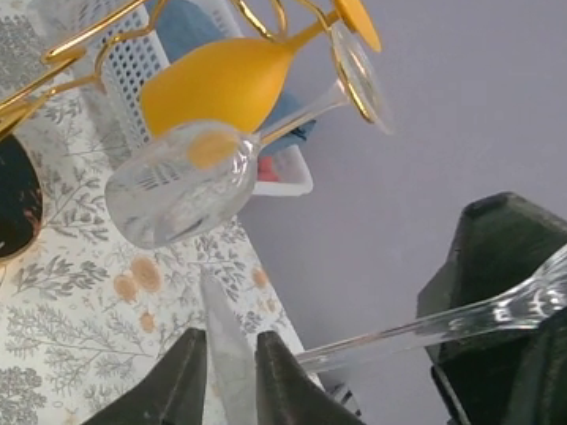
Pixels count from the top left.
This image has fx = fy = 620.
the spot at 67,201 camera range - 55.9 centimetres
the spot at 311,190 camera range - 85.7 centimetres
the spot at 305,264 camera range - 87.0 centimetres
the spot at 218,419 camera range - 59.6 centimetres
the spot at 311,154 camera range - 85.4 centimetres
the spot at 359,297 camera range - 84.8 centimetres
